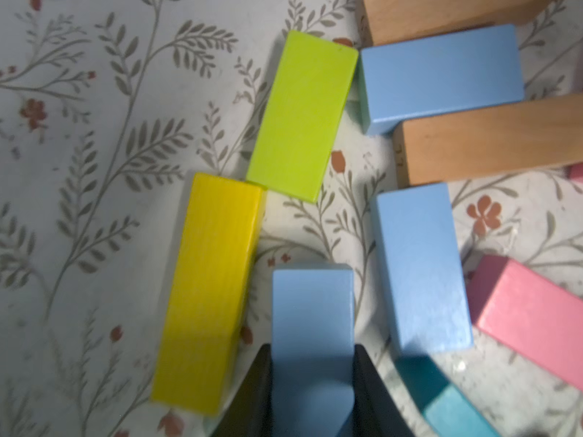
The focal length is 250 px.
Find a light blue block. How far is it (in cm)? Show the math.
Location: (312, 302)
Edges: (270, 349), (354, 349)
Size in pixels = 354 - 270 = 84 px
Actual size ≈ 2.6 cm
Distance = focal length × actual size / size in pixels = 250 × 2.6 / 84 = 7.7 cm
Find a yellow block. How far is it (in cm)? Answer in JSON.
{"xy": [211, 287], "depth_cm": 9.9}
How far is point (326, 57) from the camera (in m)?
0.098
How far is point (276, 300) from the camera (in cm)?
7.7
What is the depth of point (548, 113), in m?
0.095
